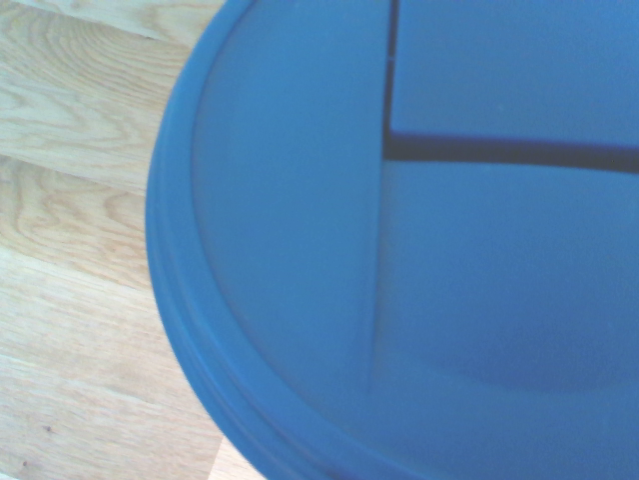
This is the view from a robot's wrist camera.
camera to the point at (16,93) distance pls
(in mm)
approximately 356 mm

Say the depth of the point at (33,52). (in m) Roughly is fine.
approximately 0.37 m

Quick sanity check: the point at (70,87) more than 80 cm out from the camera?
no

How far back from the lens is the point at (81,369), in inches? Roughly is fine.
approximately 12 in

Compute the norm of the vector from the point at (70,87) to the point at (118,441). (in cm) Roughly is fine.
approximately 20 cm

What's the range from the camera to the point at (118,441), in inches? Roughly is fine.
approximately 11 in

